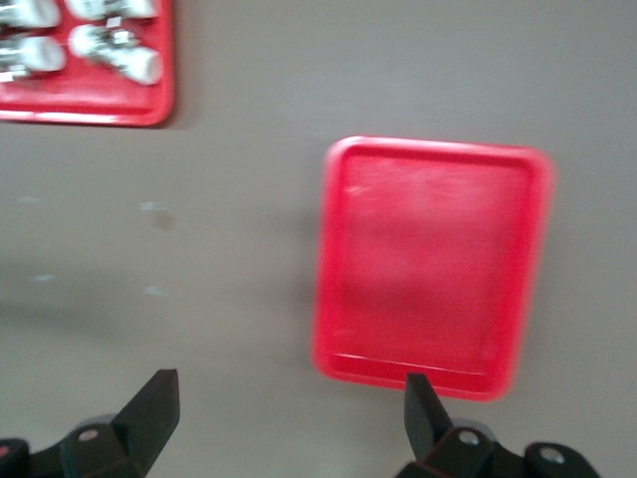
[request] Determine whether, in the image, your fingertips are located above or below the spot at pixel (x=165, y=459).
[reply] In the image, the fingertips are above the spot at pixel (x=165, y=459).
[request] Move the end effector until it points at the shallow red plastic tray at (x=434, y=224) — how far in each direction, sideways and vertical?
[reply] Roughly 6.4 in to the right and 1.6 in up.
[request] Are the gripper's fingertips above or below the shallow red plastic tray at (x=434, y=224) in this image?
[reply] The gripper's fingertips appear below the shallow red plastic tray at (x=434, y=224) in the image.
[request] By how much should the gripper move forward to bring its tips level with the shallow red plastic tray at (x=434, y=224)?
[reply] About 13.6 in along the axis.
